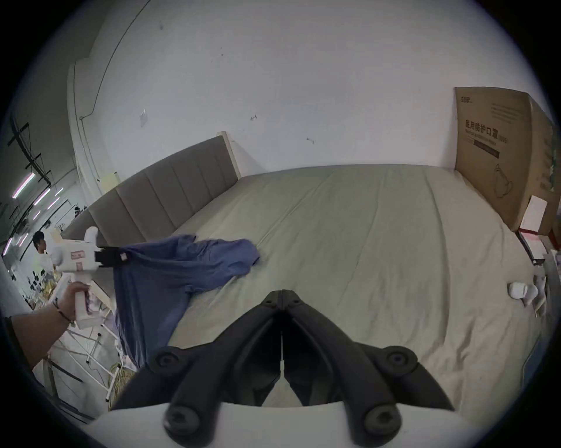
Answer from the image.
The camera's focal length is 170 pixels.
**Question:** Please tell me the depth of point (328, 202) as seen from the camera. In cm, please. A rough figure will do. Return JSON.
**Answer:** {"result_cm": 59}

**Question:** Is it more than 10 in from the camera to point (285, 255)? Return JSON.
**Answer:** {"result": true}

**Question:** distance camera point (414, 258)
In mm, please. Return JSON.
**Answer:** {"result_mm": 293}

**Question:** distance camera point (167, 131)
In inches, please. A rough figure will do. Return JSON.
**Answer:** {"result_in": 49}

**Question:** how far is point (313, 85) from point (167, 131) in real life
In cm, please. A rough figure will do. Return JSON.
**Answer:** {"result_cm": 142}

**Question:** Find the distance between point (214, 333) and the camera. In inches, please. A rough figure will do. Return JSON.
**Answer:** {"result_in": 11}

